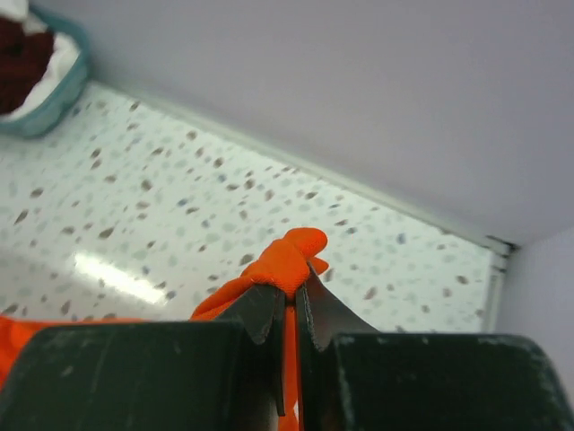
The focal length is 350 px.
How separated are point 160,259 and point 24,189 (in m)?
0.260

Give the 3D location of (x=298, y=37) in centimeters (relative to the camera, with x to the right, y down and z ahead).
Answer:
(0.5, -24.0, 45.8)

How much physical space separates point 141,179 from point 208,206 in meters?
0.128

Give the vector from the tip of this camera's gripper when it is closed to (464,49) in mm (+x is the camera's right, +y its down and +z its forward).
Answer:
(189, -207, 236)

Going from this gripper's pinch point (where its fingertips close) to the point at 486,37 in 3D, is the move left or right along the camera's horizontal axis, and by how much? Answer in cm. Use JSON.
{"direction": "right", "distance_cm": 20.3}

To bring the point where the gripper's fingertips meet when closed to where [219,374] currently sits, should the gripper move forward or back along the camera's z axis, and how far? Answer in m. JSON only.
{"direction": "back", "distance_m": 0.117}

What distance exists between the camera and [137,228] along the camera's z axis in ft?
1.883

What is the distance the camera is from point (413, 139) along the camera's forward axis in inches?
20.80

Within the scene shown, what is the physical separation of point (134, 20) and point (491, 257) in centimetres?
72.5

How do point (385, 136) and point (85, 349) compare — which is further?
point (385, 136)

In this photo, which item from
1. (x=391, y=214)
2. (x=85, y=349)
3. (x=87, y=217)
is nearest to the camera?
(x=85, y=349)

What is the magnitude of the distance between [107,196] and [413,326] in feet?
1.797

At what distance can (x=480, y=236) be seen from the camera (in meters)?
0.650

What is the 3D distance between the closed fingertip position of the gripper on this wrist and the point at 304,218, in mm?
469

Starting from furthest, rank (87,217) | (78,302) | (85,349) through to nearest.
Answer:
(87,217) > (78,302) > (85,349)

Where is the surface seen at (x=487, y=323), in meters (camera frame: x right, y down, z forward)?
(0.328, 0.174, 0.593)

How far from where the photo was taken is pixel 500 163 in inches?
19.63

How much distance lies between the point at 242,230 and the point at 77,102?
0.403 m

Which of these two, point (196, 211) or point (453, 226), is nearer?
point (196, 211)

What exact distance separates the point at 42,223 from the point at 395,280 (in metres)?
0.582

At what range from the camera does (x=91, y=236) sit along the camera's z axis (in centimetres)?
55.9

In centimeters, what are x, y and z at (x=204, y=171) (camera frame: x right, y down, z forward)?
(-15.9, -8.8, 63.0)

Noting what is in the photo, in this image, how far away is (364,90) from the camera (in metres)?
0.487

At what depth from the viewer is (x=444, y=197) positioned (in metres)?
0.615

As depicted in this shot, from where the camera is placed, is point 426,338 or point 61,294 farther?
point 61,294

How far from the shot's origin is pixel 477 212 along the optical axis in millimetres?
611

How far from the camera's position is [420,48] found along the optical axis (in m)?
0.404
